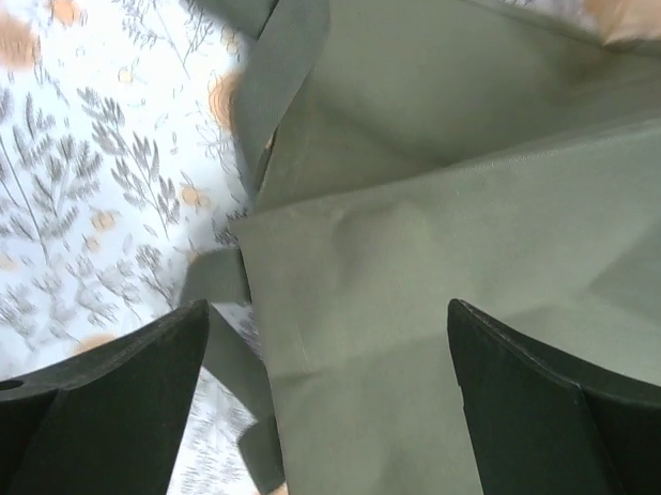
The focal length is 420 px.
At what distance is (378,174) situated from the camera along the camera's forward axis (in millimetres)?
317

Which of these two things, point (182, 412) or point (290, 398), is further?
point (290, 398)

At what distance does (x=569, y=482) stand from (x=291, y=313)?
0.20m

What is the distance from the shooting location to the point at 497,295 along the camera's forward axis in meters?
0.26

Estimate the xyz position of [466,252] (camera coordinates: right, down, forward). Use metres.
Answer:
(0.082, 0.003, 0.251)

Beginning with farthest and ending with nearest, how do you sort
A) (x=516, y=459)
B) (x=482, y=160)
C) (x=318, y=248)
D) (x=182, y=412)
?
(x=318, y=248), (x=482, y=160), (x=182, y=412), (x=516, y=459)

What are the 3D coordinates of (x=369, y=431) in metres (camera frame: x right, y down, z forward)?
(0.023, 0.106, 0.241)

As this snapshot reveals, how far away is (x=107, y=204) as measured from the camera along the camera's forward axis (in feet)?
0.96

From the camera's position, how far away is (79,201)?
0.29 meters

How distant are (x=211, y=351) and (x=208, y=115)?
186mm

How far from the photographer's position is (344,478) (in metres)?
0.23

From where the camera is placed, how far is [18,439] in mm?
59

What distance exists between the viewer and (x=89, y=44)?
0.27 m

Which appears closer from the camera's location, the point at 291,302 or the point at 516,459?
the point at 516,459

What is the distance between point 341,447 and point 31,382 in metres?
0.19

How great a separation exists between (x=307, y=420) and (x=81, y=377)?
0.18 metres

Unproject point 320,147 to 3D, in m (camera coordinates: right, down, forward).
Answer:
(-0.008, -0.075, 0.314)

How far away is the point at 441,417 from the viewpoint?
0.805 ft

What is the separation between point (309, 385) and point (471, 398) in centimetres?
14.8

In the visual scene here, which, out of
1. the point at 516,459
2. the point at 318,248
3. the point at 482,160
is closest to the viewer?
the point at 516,459

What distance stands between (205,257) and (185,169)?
6.9 centimetres

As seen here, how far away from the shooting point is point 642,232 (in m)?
0.23
